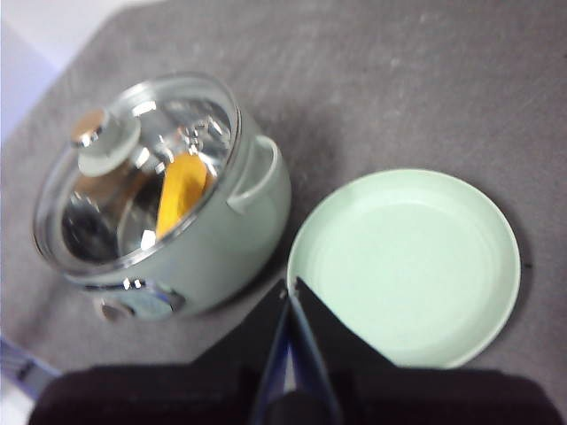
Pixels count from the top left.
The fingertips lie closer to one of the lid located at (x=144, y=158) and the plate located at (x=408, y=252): the plate.
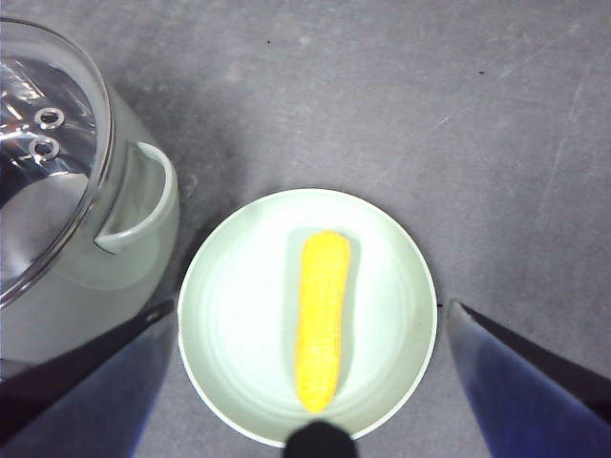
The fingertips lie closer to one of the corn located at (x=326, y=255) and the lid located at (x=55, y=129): the corn.
